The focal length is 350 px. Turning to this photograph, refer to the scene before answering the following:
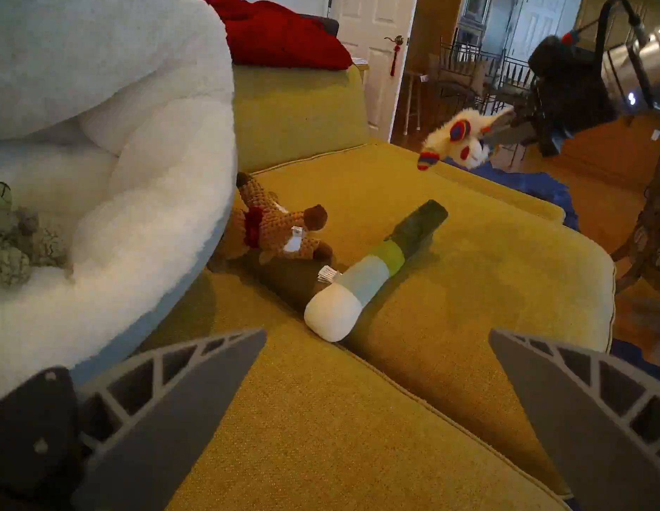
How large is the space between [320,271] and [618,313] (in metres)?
1.814

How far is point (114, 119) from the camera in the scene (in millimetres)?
362

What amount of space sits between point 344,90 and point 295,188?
39.8cm

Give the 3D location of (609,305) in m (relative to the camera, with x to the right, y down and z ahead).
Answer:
(0.471, 0.089, 0.502)

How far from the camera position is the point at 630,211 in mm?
2631

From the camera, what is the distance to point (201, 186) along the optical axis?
313mm

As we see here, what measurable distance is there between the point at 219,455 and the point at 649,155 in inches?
176.16

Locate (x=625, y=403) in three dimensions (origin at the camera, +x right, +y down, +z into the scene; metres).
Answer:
(0.062, 0.032, 0.059)

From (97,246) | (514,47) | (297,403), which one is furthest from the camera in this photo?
(514,47)

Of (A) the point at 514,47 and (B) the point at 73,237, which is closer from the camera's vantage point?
(B) the point at 73,237

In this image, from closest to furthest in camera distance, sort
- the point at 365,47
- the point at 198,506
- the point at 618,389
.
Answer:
the point at 618,389 → the point at 198,506 → the point at 365,47

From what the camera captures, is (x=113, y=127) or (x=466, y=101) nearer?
(x=113, y=127)

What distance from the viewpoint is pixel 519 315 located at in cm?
42.0

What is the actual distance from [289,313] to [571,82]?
39.8 centimetres

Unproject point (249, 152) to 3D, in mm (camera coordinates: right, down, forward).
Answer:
(-164, -205, 695)

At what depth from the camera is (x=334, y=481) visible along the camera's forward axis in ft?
0.800

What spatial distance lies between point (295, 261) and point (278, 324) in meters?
0.113

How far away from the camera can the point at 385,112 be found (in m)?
2.619

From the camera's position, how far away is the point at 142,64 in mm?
304

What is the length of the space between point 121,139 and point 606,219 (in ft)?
10.637

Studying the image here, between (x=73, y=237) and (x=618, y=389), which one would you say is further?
(x=73, y=237)

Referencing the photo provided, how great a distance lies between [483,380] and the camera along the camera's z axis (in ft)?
1.153

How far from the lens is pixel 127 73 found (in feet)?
0.986
